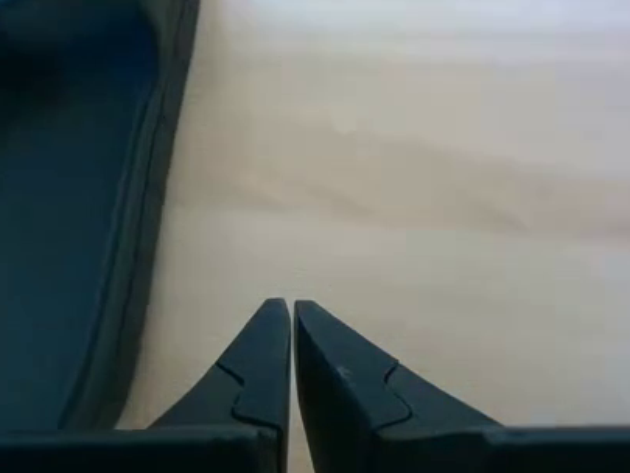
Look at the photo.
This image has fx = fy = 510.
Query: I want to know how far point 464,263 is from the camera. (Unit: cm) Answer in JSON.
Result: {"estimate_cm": 15.8}
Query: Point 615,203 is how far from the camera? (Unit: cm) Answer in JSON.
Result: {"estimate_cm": 15.2}
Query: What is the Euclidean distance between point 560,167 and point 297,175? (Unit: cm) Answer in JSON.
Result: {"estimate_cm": 8.2}
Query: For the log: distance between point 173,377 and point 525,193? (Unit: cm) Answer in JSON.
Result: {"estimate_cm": 12.4}
